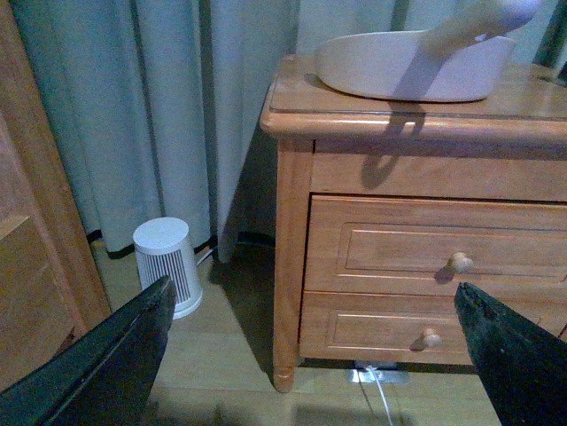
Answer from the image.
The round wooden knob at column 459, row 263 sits 431 millimetres from the camera.
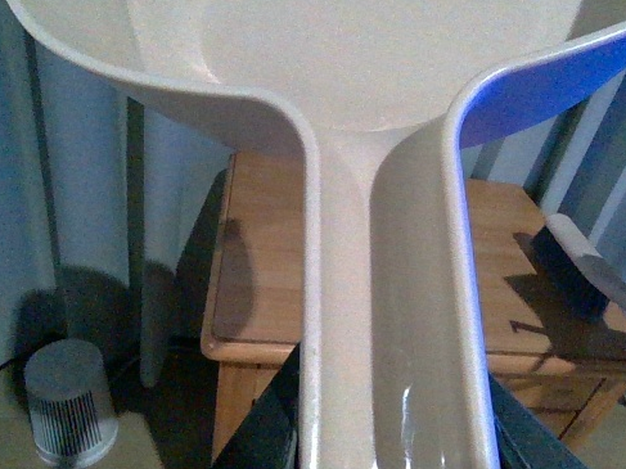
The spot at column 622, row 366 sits 532 millimetres from the camera.
